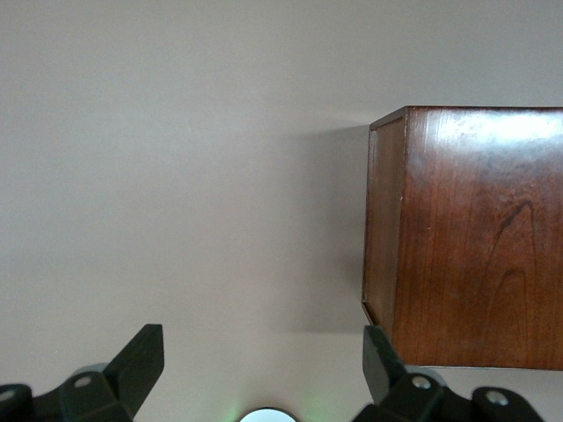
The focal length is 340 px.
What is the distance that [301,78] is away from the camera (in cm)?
61.3

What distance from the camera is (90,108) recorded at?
633 mm

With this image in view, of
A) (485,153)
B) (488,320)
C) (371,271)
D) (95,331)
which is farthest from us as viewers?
(95,331)

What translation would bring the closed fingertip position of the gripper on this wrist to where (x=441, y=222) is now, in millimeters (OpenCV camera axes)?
(209, -52, 266)

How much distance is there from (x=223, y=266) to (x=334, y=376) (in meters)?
0.321

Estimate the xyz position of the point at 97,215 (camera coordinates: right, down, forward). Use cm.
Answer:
(-36.6, 0.2, 66.3)

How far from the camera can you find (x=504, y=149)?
1.363 ft

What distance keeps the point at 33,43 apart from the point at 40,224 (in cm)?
33.7

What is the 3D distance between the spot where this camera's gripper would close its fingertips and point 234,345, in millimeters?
575

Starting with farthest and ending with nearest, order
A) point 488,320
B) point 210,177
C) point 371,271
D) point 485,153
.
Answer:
point 210,177
point 371,271
point 488,320
point 485,153

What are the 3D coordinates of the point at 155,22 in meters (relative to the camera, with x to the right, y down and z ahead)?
(-0.232, -0.346, 0.607)

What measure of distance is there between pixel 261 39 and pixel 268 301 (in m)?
0.492

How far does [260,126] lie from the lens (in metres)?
0.627

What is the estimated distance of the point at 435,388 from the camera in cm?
10.3

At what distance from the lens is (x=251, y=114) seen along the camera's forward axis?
0.625 metres

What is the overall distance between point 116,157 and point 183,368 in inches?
17.58

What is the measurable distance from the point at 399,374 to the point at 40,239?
76.8 centimetres

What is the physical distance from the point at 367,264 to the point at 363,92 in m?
0.311

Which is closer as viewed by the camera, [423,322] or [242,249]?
[423,322]

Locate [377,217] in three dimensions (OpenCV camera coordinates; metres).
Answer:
(0.152, 0.005, 0.553)

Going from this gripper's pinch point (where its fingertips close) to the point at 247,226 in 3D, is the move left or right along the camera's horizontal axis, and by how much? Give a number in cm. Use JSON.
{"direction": "left", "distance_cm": 6.0}

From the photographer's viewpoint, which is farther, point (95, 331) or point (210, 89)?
point (95, 331)

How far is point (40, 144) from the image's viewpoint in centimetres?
64.5

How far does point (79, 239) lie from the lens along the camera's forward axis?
2.200 ft

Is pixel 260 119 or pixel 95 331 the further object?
pixel 95 331

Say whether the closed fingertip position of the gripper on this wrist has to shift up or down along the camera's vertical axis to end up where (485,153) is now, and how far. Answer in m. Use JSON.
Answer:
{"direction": "up", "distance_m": 0.138}

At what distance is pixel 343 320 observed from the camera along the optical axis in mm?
677
